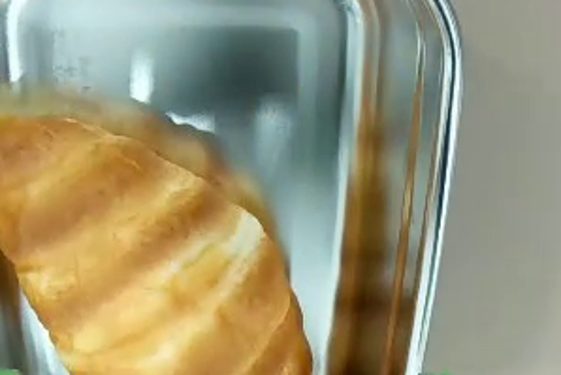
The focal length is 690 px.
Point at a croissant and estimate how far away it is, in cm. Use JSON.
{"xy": [149, 287], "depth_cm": 17.4}
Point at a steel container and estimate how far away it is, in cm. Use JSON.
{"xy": [441, 78], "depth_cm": 13.5}
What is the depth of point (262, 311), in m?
0.186
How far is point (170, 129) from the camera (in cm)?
19.6
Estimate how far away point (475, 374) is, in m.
0.238
